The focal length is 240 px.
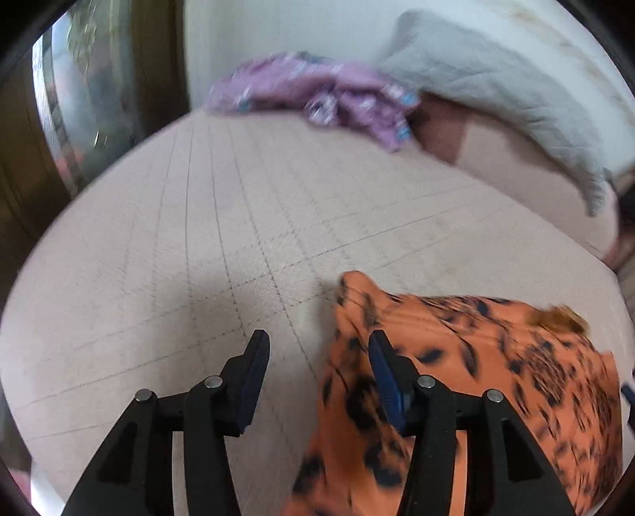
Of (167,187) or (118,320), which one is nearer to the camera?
(118,320)

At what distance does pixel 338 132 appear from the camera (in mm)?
385

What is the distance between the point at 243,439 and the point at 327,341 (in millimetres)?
85

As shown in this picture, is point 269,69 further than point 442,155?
Yes

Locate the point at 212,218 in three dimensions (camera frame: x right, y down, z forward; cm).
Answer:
(-10.2, -5.3, 22.0)

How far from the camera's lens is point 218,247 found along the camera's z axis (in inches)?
7.81

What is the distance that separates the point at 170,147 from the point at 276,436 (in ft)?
1.45

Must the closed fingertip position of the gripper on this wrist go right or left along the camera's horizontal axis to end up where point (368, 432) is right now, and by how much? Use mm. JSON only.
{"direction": "right", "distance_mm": 26}

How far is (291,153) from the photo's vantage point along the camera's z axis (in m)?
0.32

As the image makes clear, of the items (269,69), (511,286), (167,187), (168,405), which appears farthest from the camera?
(269,69)

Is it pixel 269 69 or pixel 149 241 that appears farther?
pixel 269 69

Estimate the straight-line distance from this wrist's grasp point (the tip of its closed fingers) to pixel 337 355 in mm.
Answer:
20

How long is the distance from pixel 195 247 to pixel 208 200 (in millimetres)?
71

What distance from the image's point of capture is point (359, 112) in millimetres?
340

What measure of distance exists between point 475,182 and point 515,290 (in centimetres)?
27.1

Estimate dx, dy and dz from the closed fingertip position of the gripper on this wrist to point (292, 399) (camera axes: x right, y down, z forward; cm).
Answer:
(-1.4, 4.1, 0.1)

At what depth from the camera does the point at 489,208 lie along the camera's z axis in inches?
12.63

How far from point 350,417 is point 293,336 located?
6.7 centimetres

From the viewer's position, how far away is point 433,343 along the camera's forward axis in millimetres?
146

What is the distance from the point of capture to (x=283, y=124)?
385 millimetres

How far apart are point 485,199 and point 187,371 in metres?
0.47

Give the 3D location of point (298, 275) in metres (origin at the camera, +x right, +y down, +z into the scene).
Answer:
(-0.014, 0.002, 0.189)

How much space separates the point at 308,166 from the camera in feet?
0.97

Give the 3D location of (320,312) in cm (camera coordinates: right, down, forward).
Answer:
(0.3, 2.8, 17.2)

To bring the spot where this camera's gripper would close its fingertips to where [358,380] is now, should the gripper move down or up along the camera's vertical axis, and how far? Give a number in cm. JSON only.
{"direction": "down", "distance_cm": 2.4}

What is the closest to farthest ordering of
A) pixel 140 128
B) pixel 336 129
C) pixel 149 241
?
pixel 149 241 < pixel 336 129 < pixel 140 128

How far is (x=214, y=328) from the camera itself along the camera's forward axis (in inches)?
6.03
